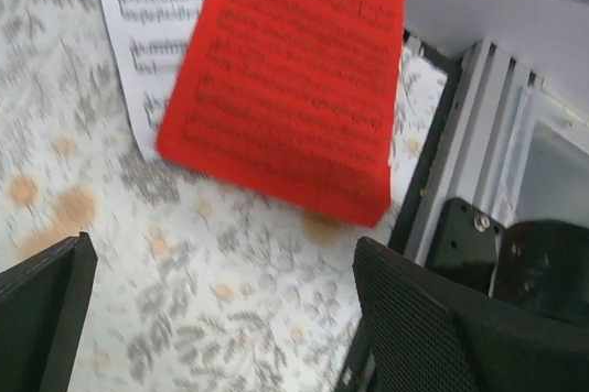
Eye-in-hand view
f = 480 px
Input: how far left or right do the fingers have to go to be in line with the red paper music sheet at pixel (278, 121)
Report lengths in inches. Return JSON. Positive means right.
Output: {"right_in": 1.9}
